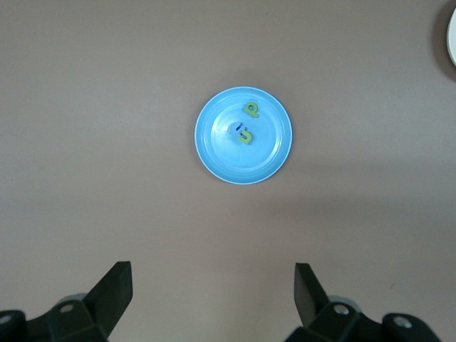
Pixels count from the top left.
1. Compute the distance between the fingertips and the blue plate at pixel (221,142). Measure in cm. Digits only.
44.6
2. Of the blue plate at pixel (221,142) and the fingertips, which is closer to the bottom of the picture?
the fingertips
